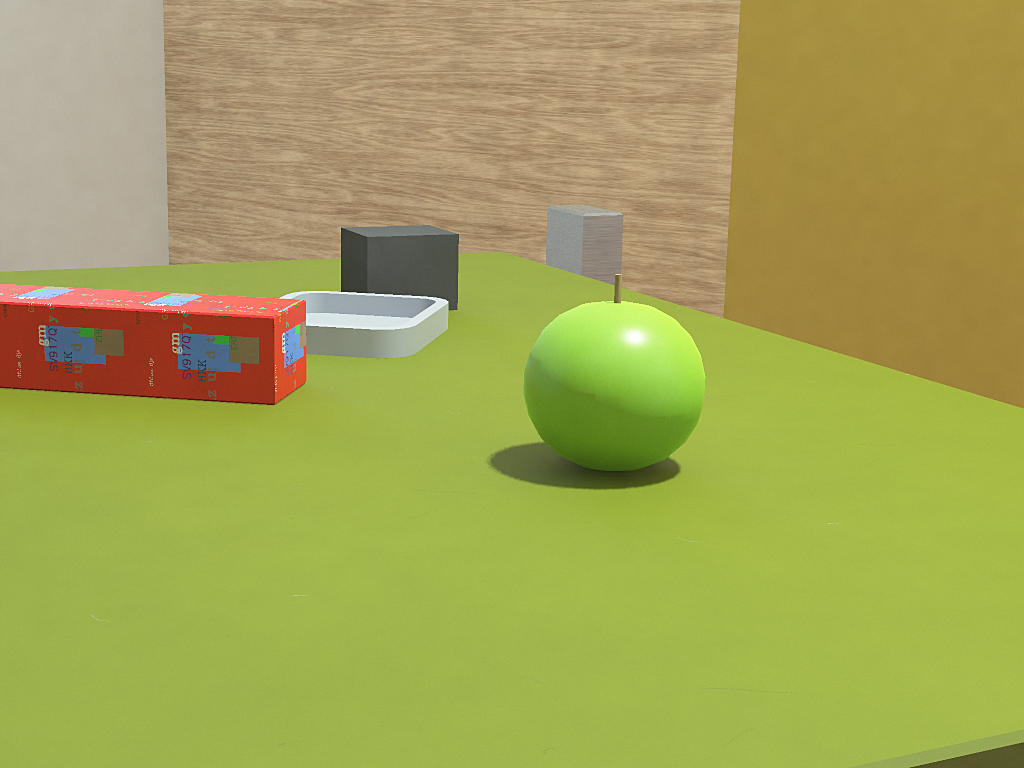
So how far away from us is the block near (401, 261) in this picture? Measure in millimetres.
874 millimeters

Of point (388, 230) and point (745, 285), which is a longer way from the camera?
point (745, 285)

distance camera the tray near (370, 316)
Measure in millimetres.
849 millimeters

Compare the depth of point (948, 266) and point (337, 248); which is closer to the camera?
point (948, 266)

